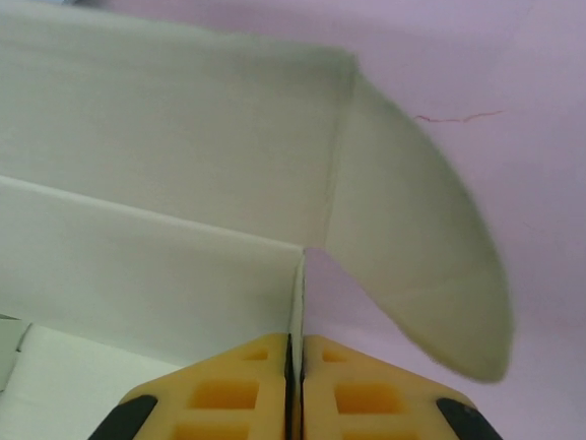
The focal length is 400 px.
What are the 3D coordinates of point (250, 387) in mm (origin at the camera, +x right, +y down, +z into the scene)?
(-8, 30, 71)

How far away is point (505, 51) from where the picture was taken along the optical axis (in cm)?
23.6

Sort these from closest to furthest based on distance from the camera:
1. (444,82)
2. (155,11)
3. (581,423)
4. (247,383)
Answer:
(247,383)
(581,423)
(444,82)
(155,11)

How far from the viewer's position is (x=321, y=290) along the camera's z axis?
0.670 feet

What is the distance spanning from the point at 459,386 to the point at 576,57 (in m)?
0.200

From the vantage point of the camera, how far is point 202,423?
59mm

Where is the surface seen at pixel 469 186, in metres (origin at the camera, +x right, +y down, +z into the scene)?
(0.095, -0.018, 0.214)

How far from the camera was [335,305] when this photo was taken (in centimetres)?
20.1

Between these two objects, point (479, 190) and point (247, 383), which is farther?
point (479, 190)

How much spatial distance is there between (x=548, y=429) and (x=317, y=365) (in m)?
0.169

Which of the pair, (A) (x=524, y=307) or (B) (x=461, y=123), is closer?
(A) (x=524, y=307)

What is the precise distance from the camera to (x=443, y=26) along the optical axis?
0.243 m

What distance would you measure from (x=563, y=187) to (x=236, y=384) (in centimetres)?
21.4

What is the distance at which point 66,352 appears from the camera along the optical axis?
0.208 m

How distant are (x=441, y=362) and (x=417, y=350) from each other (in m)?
0.012

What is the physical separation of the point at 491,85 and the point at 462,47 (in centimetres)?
3.0

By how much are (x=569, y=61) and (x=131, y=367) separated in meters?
0.298

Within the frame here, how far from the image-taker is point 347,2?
0.825ft

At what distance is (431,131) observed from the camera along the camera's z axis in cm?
22.4

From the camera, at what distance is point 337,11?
25.0 cm

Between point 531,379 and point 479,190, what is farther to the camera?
point 479,190

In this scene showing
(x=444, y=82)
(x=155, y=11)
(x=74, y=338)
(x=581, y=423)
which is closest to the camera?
(x=581, y=423)

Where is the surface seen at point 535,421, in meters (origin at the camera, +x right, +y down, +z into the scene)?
(0.111, 0.092, 0.183)
